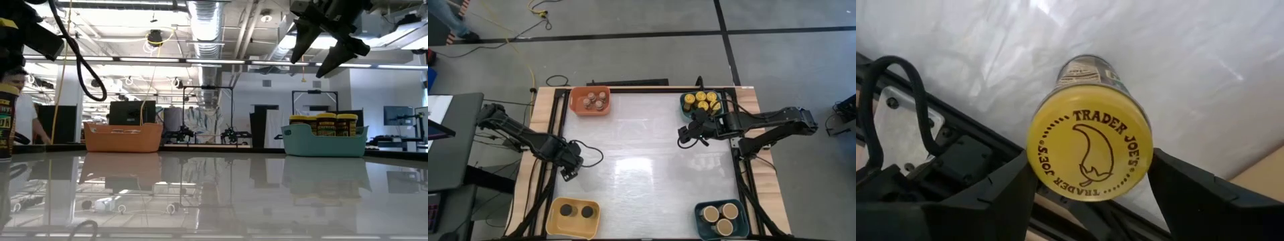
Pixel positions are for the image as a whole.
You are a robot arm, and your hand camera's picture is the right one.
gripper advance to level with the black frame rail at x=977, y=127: 8 cm
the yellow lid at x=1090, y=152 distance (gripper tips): 3 cm
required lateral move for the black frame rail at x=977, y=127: left
